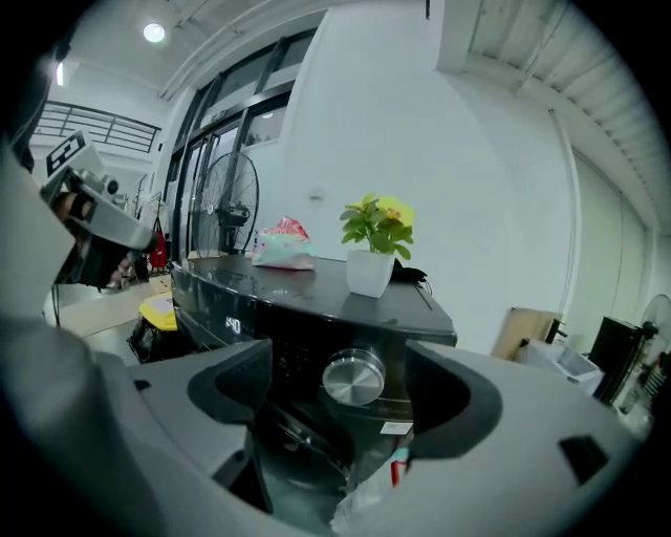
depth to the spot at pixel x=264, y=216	43.9 in.
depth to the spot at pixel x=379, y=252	8.4 in.
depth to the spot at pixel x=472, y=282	29.0 in.
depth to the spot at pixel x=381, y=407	5.9 in.
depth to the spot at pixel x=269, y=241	13.7 in.
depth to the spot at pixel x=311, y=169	37.7 in.
